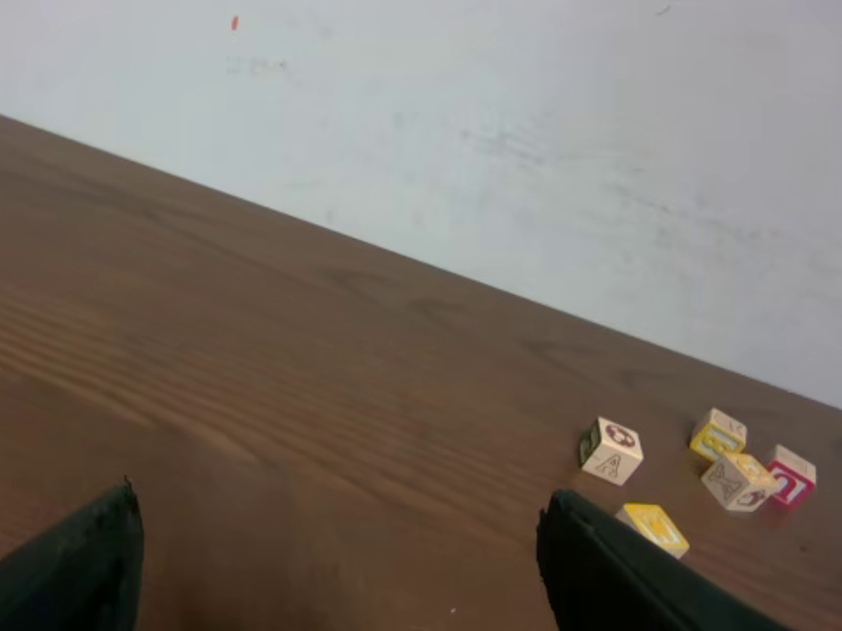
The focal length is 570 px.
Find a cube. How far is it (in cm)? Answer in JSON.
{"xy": [609, 444], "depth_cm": 39.1}
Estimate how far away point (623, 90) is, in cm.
51.1
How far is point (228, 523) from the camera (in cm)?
28.3
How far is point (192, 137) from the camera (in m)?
0.597
